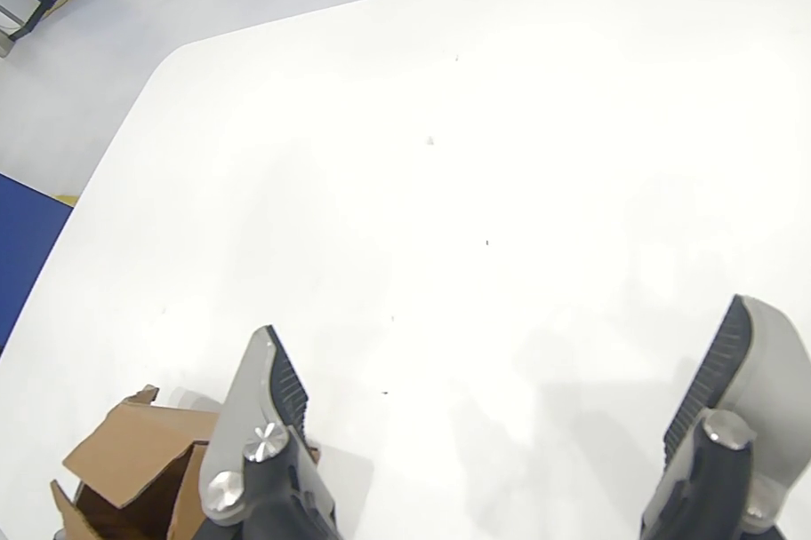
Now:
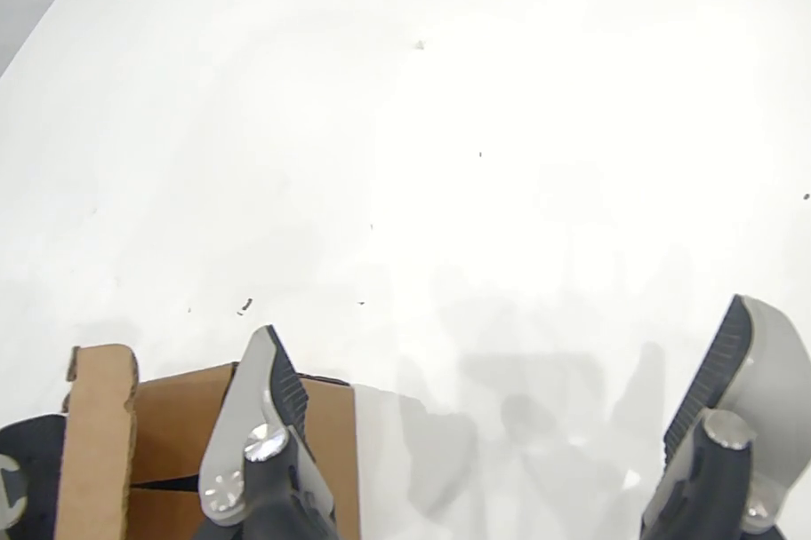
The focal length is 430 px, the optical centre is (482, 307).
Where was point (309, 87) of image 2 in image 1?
[335, 189]
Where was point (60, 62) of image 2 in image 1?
[134, 175]
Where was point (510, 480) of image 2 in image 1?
out of view
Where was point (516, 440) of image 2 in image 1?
[529, 532]
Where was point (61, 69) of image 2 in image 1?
[135, 182]
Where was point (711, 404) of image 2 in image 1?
on the gripper
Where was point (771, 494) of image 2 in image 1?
on the gripper
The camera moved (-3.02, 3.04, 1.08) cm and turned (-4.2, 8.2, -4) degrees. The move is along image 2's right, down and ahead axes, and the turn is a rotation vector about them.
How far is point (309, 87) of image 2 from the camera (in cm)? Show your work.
Same point in image 1: (335, 189)
Lens distortion: too large to triangulate
Estimated depth ≈ 29.8 cm
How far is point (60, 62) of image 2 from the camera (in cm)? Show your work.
Same point in image 1: (134, 175)
Lens distortion: too large to triangulate
Estimated depth ≈ 38.7 cm
